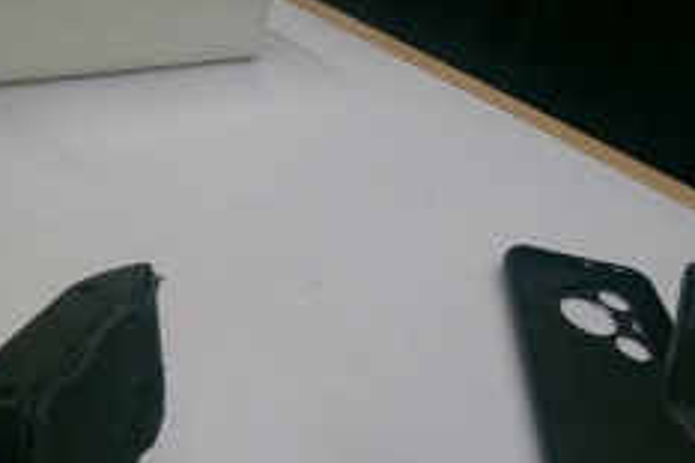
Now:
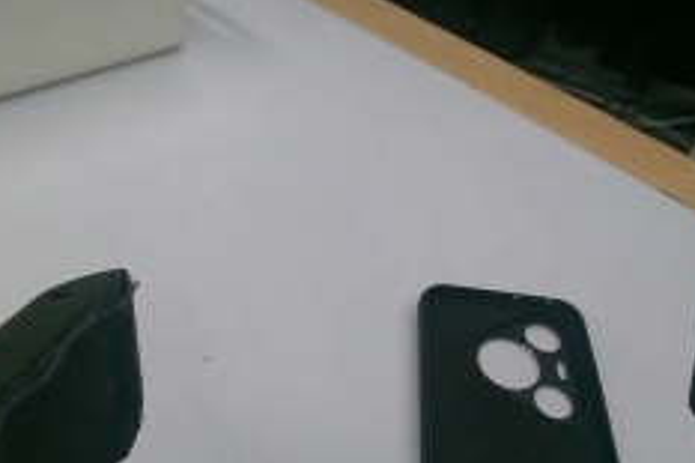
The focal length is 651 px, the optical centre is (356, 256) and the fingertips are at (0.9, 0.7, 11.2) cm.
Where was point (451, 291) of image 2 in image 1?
[531, 252]
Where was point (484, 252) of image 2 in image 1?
[549, 233]
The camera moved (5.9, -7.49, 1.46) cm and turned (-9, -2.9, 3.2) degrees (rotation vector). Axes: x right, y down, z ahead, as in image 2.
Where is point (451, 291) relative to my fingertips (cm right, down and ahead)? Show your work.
Same point in image 1: (531, 252)
Lens distortion: small
With the camera's turn undone = (531, 252) rotated by (9, 2.9, -3.2) degrees = (566, 137)
Shift in y = 137 - 291 = -154 px
Pixels from centre = 137 - 256 = -119 px
Depth = (focal length * move down - pixels from centre * move ahead) / shift = (651 * (-7.49) - (-119) * 1.46) / (-154) = (-4875.99 - (-173.74)) / (-154) = -4702.25 / (-154) = 30.5 cm
Right of the camera = (x - centre x) * depth / focal length = (451 - 356) * 30.5 / 651 = 4.5 cm
Down from the camera = (y - centre y) * depth / focal length = (291 - 256) * 30.5 / 651 = 1.6 cm
From the fingertips = (right, down, depth) - fingertips = (4.5, 1.6, 30.5) - (0.9, 0.7, 11.2) = (3.6, 0.9, 19.3) cm
Between the fingers? no
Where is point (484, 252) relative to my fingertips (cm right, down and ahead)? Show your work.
Same point in image 1: (549, 233)
Lens distortion: small
With the camera's turn undone = (549, 233) rotated by (9, 2.9, -3.2) degrees = (585, 116)
Shift in y = 116 - 252 = -136 px
Pixels from centre = 116 - 256 = -140 px
Depth = (focal length * move down - pixels from centre * move ahead) / shift = (651 * (-7.49) - (-140) * 1.46) / (-136) = (-4875.99 - (-204.4)) / (-136) = -4671.59 / (-136) = 34.3 cm
Right of the camera = (x - centre x) * depth / focal length = (484 - 356) * 34.3 / 651 = 6.7 cm
Down from the camera = (y - centre y) * depth / focal length = (252 - 256) * 34.3 / 651 = -0.2 cm
From the fingertips = (right, down, depth) - fingertips = (6.7, -0.2, 34.3) - (0.9, 0.7, 11.2) = (5.8, -0.9, 23.1) cm
Between the fingers? no
